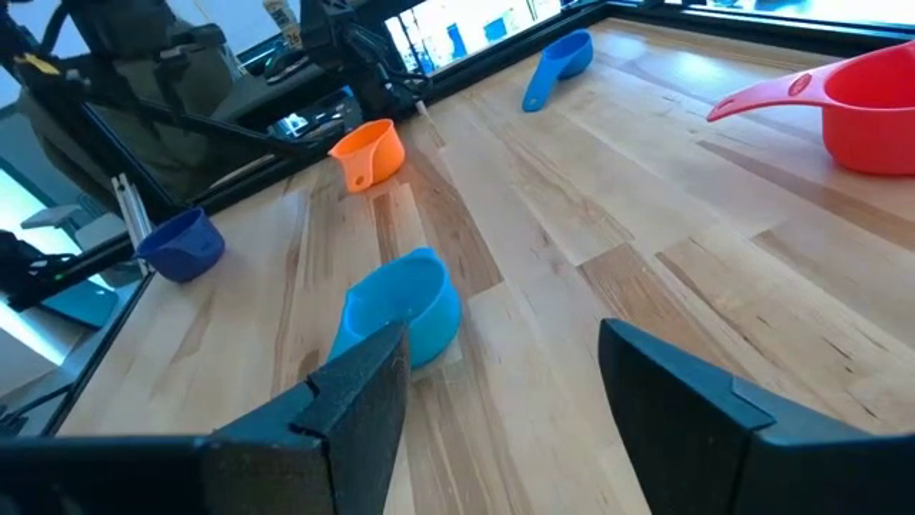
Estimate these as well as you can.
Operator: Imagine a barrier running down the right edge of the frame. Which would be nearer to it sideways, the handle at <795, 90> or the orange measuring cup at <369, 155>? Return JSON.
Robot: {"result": "the handle"}
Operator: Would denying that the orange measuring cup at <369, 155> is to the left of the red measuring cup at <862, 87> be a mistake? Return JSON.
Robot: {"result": "yes"}
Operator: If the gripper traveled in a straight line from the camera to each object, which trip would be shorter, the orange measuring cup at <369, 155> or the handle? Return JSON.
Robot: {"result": "the handle"}
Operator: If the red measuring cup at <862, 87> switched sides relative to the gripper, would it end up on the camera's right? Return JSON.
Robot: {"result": "no"}
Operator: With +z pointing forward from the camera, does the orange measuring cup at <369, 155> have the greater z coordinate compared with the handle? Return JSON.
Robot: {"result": "yes"}
